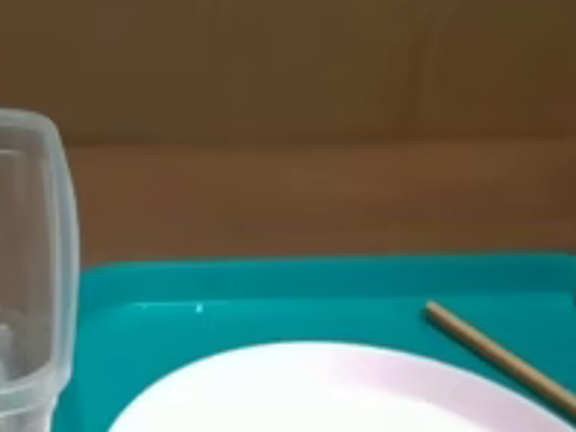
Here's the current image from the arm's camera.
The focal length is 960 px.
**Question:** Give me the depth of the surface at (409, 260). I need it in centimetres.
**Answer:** 48.3 cm

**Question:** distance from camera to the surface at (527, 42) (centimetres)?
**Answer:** 67.6 cm

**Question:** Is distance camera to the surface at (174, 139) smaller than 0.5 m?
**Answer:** no

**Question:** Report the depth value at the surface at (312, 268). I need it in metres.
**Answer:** 0.467 m

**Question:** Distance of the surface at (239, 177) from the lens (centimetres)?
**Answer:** 59.0 cm

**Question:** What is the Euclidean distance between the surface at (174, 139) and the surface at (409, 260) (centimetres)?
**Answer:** 20.7 cm

